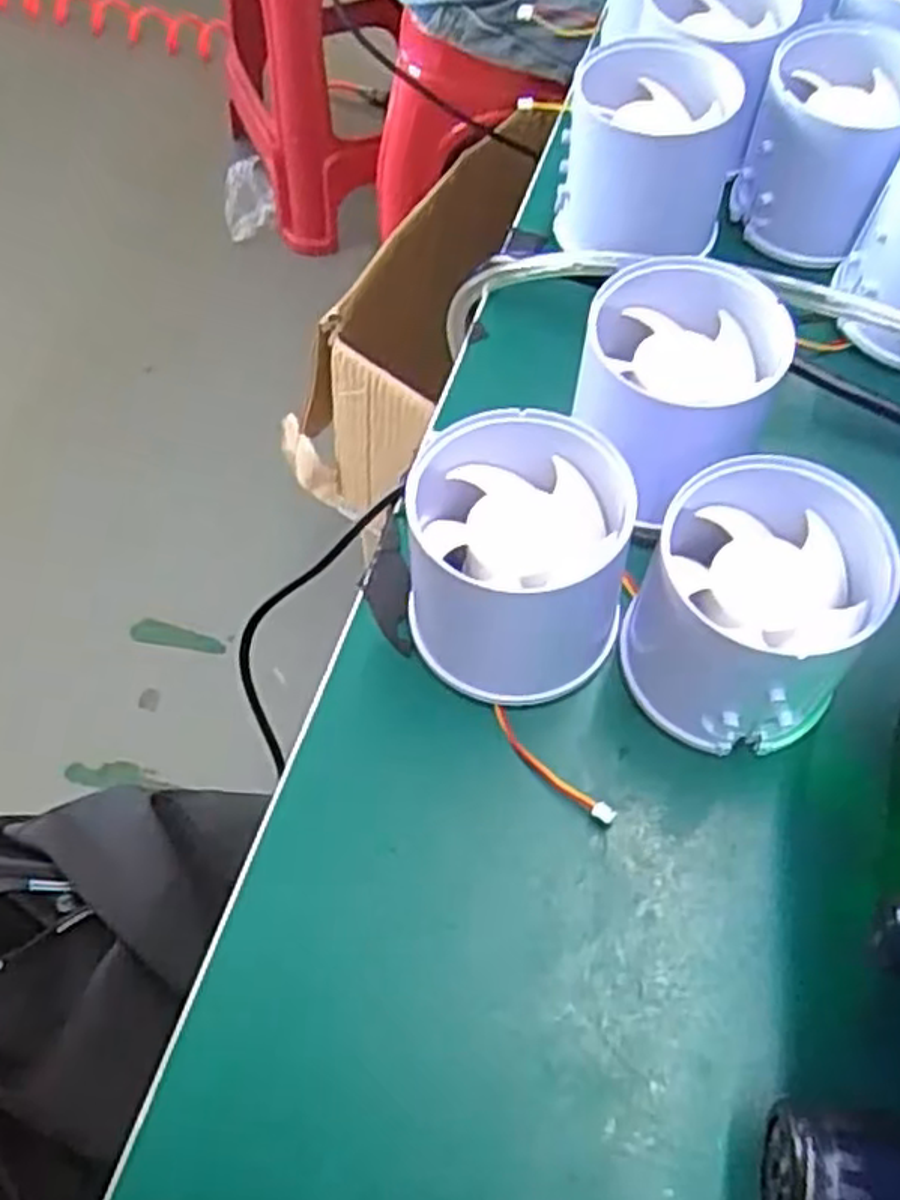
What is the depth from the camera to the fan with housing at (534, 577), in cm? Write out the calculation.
Opposite edges: (520, 409), (520, 707)
Actual span parallel to the image plane ≈ 7.4 cm
Span in pixels = 707 − 409 = 298 px
Focal length ≈ 960 px
Depth = focal length × actual span / span in pixels = 960 × 7.4 / 298 = 23.8 cm
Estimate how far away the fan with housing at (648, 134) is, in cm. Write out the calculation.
Opposite edges: (648, 37), (648, 257)
Actual span parallel to the image plane ≈ 7.4 cm
Span in pixels = 257 − 37 = 220 px
Depth = focal length × actual span / span in pixels = 960 × 7.4 / 220 = 32.3 cm
